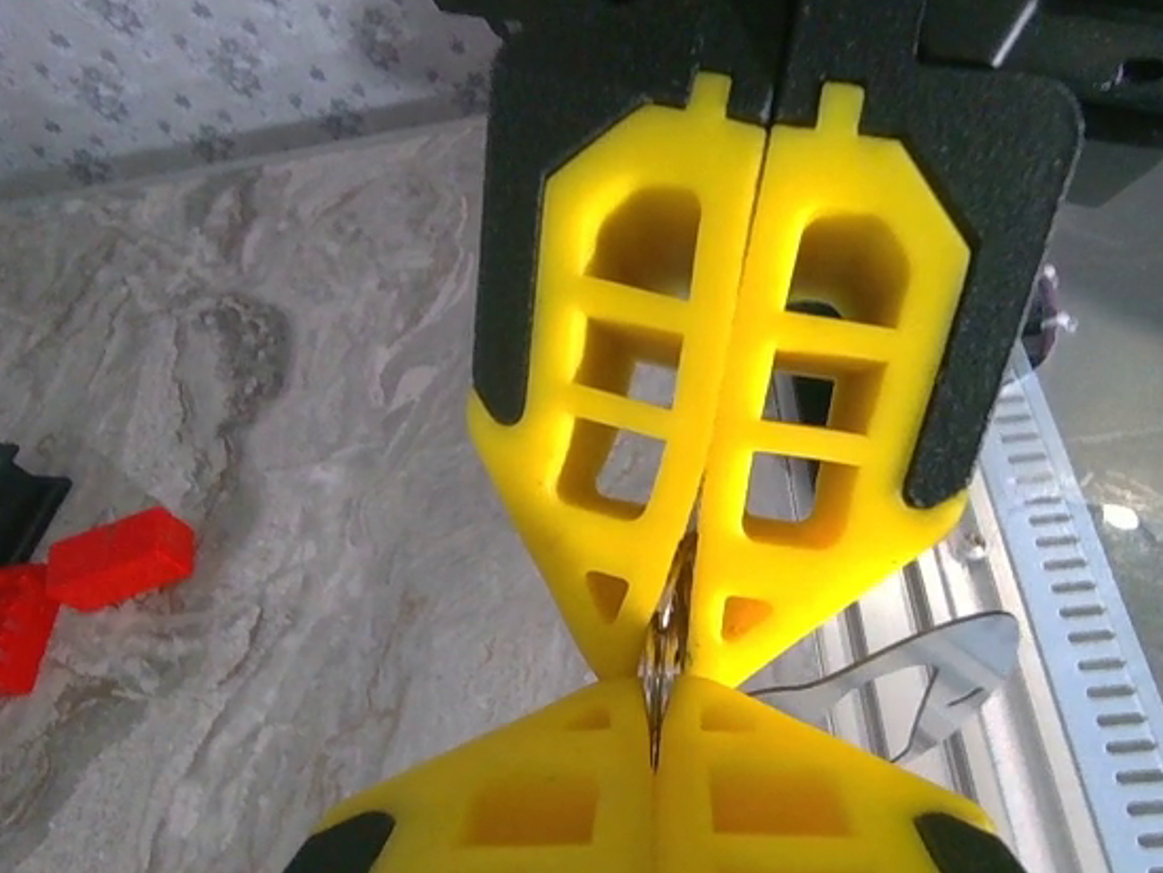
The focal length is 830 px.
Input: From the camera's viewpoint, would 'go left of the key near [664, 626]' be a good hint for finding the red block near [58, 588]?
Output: Yes
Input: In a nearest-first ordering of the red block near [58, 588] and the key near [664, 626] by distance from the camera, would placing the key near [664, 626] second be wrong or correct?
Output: Wrong
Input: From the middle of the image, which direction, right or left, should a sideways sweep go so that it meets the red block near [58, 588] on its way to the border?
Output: Left
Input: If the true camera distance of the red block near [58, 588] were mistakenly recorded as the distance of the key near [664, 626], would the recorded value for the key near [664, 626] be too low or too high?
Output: Too high
